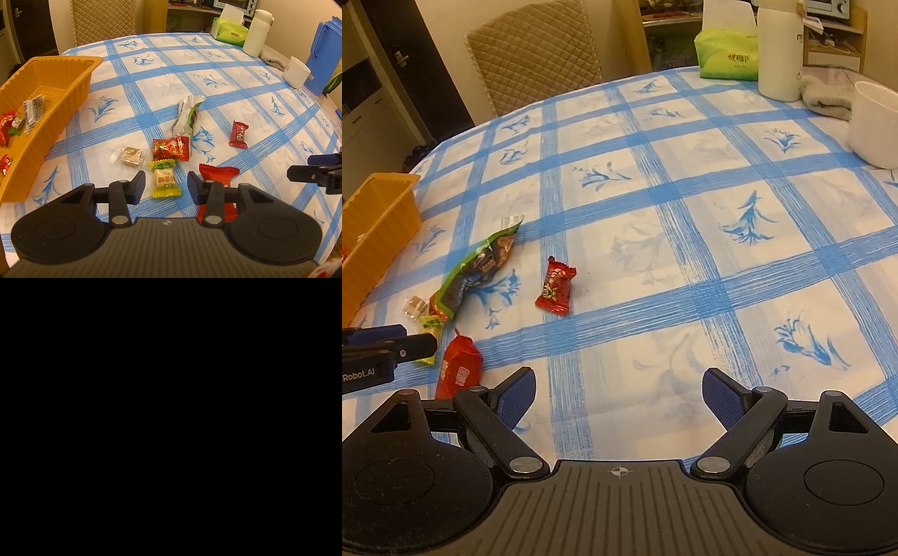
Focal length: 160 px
how much farther the grey cloth @ [271, 57] is than the long green-and-silver packet @ [188, 113]: 21.7 centimeters
the white bottle @ [256, 34] vs the yellow-green wrapped candy @ [164, 179] depth delta: 22.6 centimeters
distant one of the small red candy @ [238, 135], the white cup @ [296, 71]: the white cup
the green tissue pack @ [231, 32] range from camera: 46.8 centimeters
